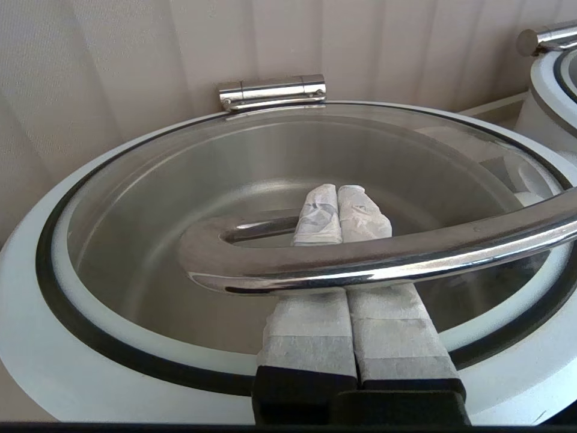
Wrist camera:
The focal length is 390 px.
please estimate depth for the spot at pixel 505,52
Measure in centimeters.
56.2 cm

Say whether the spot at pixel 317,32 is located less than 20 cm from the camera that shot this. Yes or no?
No

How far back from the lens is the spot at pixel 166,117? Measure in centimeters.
42.9 cm

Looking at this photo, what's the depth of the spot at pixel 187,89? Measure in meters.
0.421 m

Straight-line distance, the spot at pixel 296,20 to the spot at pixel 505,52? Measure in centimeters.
34.3 cm

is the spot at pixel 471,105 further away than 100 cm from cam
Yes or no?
No

